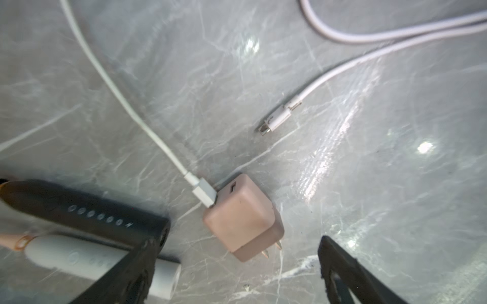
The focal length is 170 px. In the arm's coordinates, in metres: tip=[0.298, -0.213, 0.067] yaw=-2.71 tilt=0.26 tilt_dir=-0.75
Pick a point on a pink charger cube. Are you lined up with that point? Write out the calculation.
Pink charger cube: at (242, 218)
Going straight down, the gripper lands at: (241, 222)
Error right in the picture ≈ 0.000 m
Error up in the picture ≈ 0.003 m
Picture right, in the arm's axes = (cos(yaw), sin(yaw)) = (cos(-2.71), sin(-2.71)) = (-0.908, -0.418)
Picture up, in the arm's axes = (-sin(yaw), cos(yaw)) = (0.418, -0.908)
Move = error right × picture right + error up × picture up = 0.000 × (-0.908, -0.418) + 0.003 × (0.418, -0.908) = (0.001, -0.003) m
Goal = tip + move = (0.298, -0.213) + (0.001, -0.003) = (0.299, -0.216) m
Length of the move = √(0.001² + (-0.003)²) = 0.003 m
Lined up (within 0.02 m)? 0.003 < 0.02, so yes
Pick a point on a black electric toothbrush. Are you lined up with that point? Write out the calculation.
Black electric toothbrush: at (87, 210)
Going straight down, the gripper lands at: (241, 222)
Error right in the picture ≈ -0.125 m
Error up in the picture ≈ -0.004 m
Picture right, in the arm's axes = (cos(yaw), sin(yaw)) = (cos(-2.71), sin(-2.71)) = (-0.908, -0.418)
Picture up, in the arm's axes = (-sin(yaw), cos(yaw)) = (0.418, -0.908)
Move = error right × picture right + error up × picture up = -0.125 × (-0.908, -0.418) + (-0.004) × (0.418, -0.908) = (0.112, 0.056) m
Goal = tip + move = (0.298, -0.213) + (0.112, 0.056) = (0.410, -0.157) m
Length of the move = √(0.112² + 0.056²) = 0.125 m
Lined up (within 0.02 m)? 0.125 ≥ 0.02, so no
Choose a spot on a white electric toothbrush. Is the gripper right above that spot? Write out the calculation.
White electric toothbrush: at (92, 259)
Going straight down, the gripper lands at: (241, 222)
Error right in the picture ≈ -0.130 m
Error up in the picture ≈ -0.047 m
Picture right, in the arm's axes = (cos(yaw), sin(yaw)) = (cos(-2.71), sin(-2.71)) = (-0.908, -0.418)
Picture up, in the arm's axes = (-sin(yaw), cos(yaw)) = (0.418, -0.908)
Move = error right × picture right + error up × picture up = -0.130 × (-0.908, -0.418) + (-0.047) × (0.418, -0.908) = (0.098, 0.097) m
Goal = tip + move = (0.298, -0.213) + (0.098, 0.097) = (0.396, -0.116) m
Length of the move = √(0.098² + 0.097²) = 0.138 m
Lined up (within 0.02 m)? 0.138 ≥ 0.02, so no
